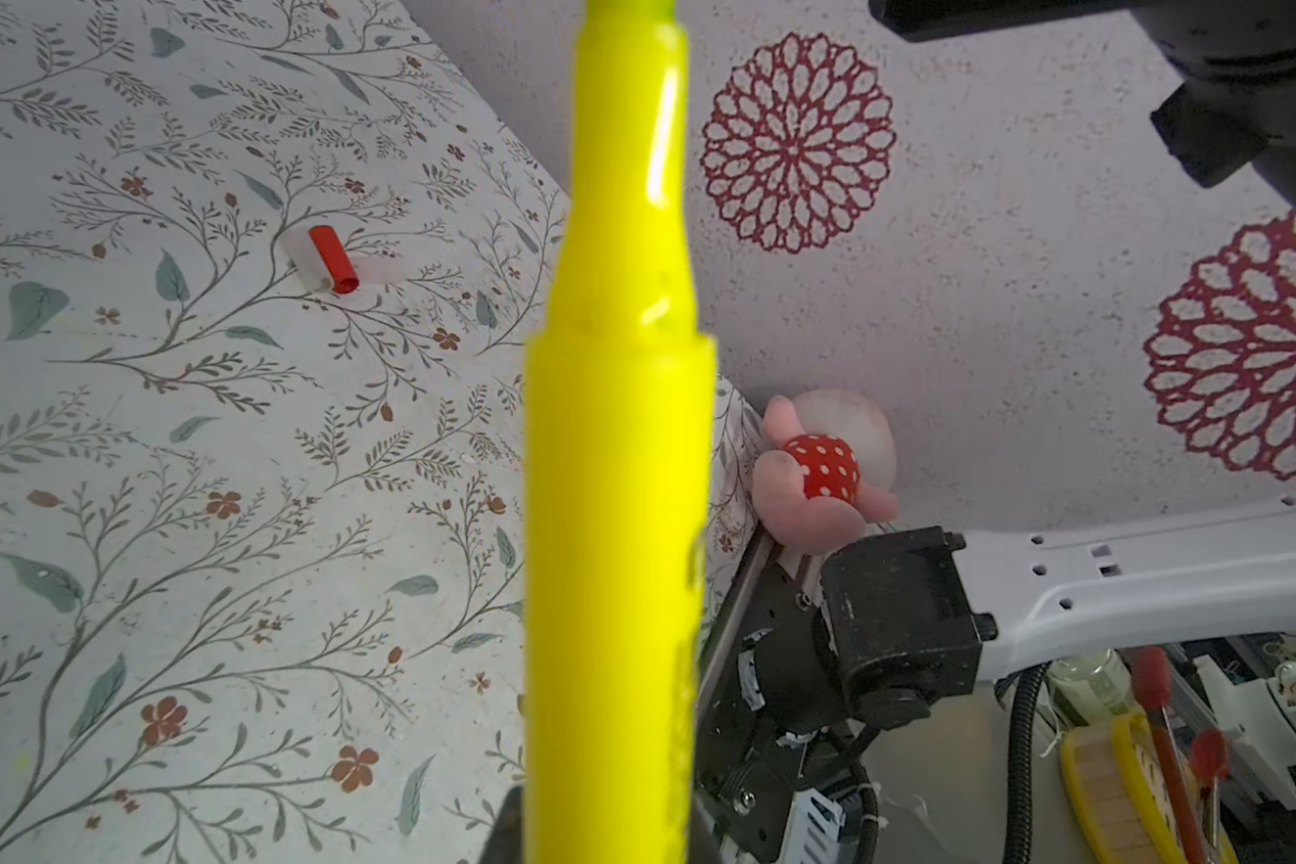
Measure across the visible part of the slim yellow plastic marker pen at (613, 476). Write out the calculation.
Physical span ≈ 1.5 cm
Opposite edges: (526, 476), (708, 477)
Span in pixels = sqrt((708 - 526)^2 + (477 - 476)^2) = 182 px
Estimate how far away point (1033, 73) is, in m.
0.496
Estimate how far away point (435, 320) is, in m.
0.441
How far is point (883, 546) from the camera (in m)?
0.373
